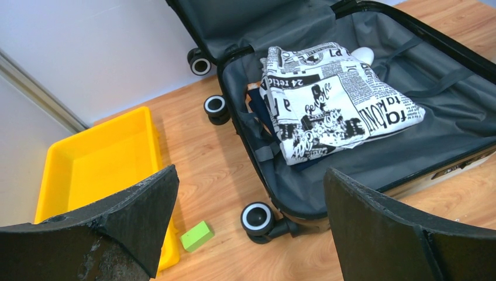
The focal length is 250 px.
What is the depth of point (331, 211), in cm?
13.4
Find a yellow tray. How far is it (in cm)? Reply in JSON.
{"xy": [100, 160], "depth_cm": 60.3}
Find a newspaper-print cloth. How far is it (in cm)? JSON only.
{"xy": [336, 109], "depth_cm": 43.1}
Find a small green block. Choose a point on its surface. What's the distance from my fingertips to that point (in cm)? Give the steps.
Where the fingertips would meet: at (250, 172), depth ~ 14.9 cm
Small green block: at (199, 235), depth ~ 42.8 cm
Ahead = object depth - fingertip depth = 42.8 - 14.9 = 27.9 cm
Right of the fingertips ~ -8.9 cm
Down from the fingertips ~ 14.0 cm
Total distance = sqrt(ahead**2 + right**2 + down**2) = sqrt(27.9**2 + (-8.9)**2 + 14.0**2) = 32.5 cm
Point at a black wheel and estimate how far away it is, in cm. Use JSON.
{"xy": [200, 65], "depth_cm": 63.9}
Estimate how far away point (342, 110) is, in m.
0.426
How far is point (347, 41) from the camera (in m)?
0.608
